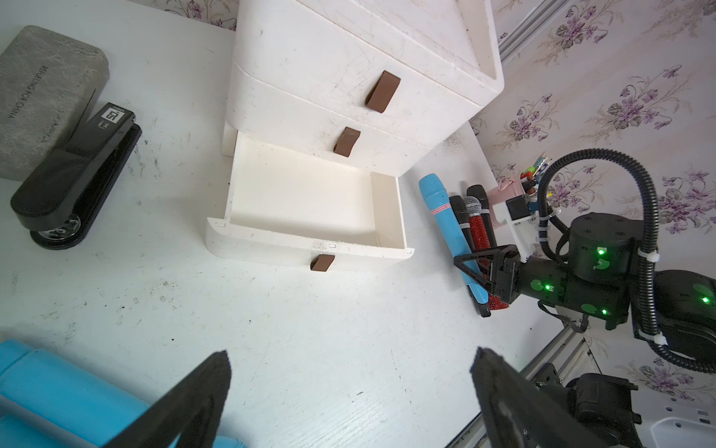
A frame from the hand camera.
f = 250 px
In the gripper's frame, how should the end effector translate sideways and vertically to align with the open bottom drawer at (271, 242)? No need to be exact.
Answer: 3 inches to the left, then 2 inches down
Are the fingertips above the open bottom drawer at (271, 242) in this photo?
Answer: no
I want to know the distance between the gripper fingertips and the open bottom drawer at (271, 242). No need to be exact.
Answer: 8 inches
